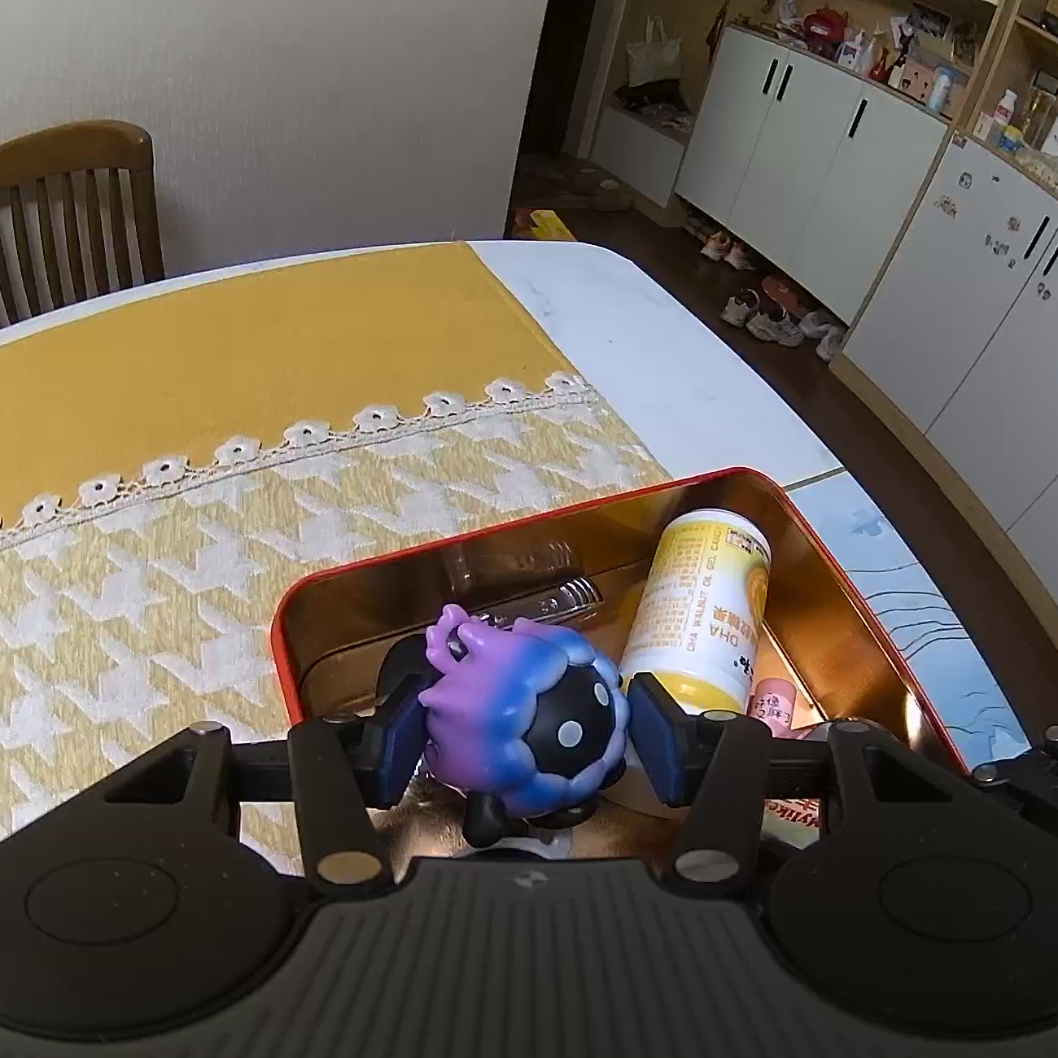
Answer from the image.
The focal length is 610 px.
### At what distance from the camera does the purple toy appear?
That's 12.2cm.

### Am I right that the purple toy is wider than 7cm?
no

